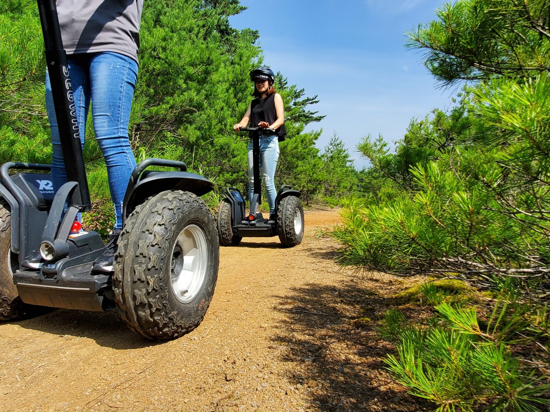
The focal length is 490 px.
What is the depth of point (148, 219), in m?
1.594
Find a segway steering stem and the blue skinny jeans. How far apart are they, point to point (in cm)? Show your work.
Segway steering stem: at (53, 61), depth ≈ 169.9 cm
Blue skinny jeans: at (107, 117), depth ≈ 180.8 cm
Difference across the image ≈ 23.6 cm
Depth difference = 180.8 - 169.9 = 10.9 cm
Total distance = √(difference across the image² + depth difference²) = √(23.6² + 10.9²) = 26.0 cm
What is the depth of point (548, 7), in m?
1.217
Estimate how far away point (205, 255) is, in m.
1.893
